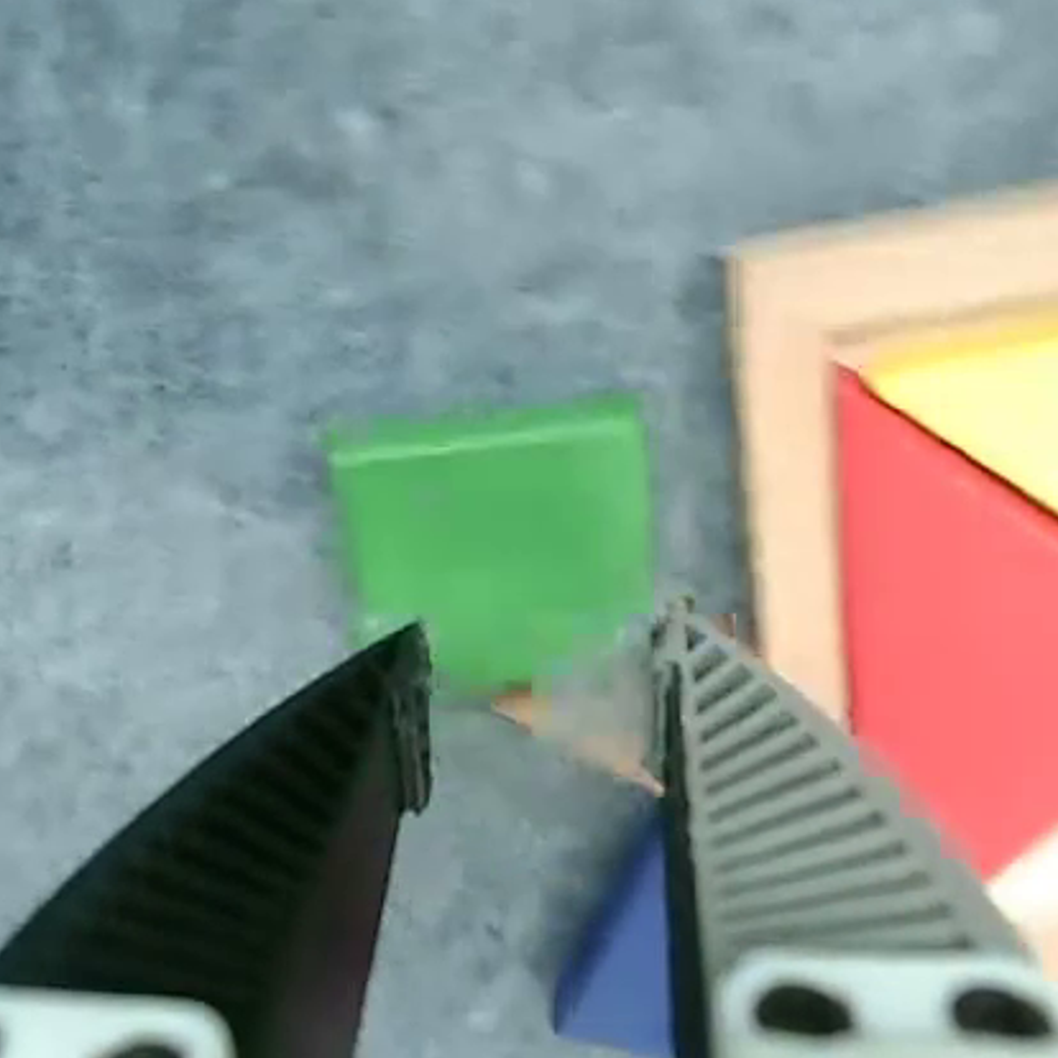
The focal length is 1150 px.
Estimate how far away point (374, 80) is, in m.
0.118
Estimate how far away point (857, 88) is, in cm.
11.8
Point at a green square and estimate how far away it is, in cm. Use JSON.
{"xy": [491, 532], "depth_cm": 13.3}
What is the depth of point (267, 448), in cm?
13.8
